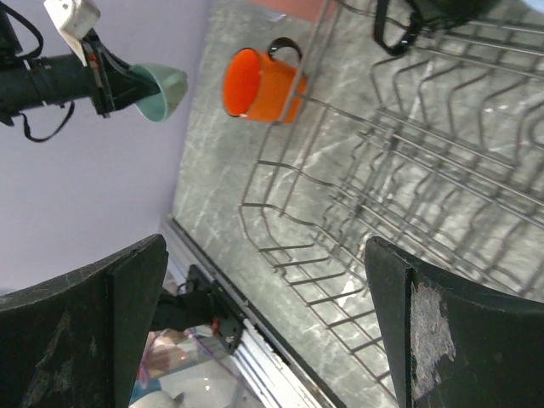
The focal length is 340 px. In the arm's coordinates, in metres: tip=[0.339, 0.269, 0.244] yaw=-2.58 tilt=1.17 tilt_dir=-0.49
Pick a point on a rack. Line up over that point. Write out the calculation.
Rack: pixel (426, 161)
Spot straight below the gripper: (470, 229)
Gap right in the image ≈ -0.040 m
Gap up in the image ≈ 0.066 m
Image right, in the arm's axes = (cos(yaw), sin(yaw)) = (cos(-2.58), sin(-2.58)) = (-0.846, -0.533)
Image up, in the arm's axes = (-sin(yaw), cos(yaw)) = (0.533, -0.846)
Move = gap right × image right + gap up × image up = -0.040 × (-0.846, -0.533) + 0.066 × (0.533, -0.846) = (0.069, -0.035) m
Goal = tip + move = (0.339, 0.269) + (0.069, -0.035) = (0.408, 0.234) m
Distance to move = √(0.069² + (-0.035)²) = 0.077 m
Lined up before the move (within 0.02 m)? 0.077 ≥ 0.02, so no
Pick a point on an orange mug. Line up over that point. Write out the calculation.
Orange mug: pixel (259, 91)
Spot straight below the gripper: (470, 229)
Gap right in the image ≈ -0.202 m
Gap up in the image ≈ 0.163 m
Image right, in the arm's axes = (cos(yaw), sin(yaw)) = (cos(-2.58), sin(-2.58)) = (-0.846, -0.533)
Image up, in the arm's axes = (-sin(yaw), cos(yaw)) = (0.533, -0.846)
Move = gap right × image right + gap up × image up = -0.202 × (-0.846, -0.533) + 0.163 × (0.533, -0.846) = (0.258, -0.030) m
Goal = tip + move = (0.339, 0.269) + (0.258, -0.030) = (0.597, 0.239) m
Distance to move = √(0.258² + (-0.030)²) = 0.260 m
Lined up before the move (within 0.02 m)? 0.260 ≥ 0.02, so no
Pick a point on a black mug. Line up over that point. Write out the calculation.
Black mug: pixel (431, 14)
Spot straight below the gripper: (470, 229)
Gap right in the image ≈ -0.012 m
Gap up in the image ≈ 0.188 m
Image right, in the arm's axes = (cos(yaw), sin(yaw)) = (cos(-2.58), sin(-2.58)) = (-0.846, -0.533)
Image up, in the arm's axes = (-sin(yaw), cos(yaw)) = (0.533, -0.846)
Move = gap right × image right + gap up × image up = -0.012 × (-0.846, -0.533) + 0.188 × (0.533, -0.846) = (0.110, -0.153) m
Goal = tip + move = (0.339, 0.269) + (0.110, -0.153) = (0.449, 0.116) m
Distance to move = √(0.110² + (-0.153)²) = 0.188 m
Lined up before the move (within 0.02 m)? 0.188 ≥ 0.02, so no
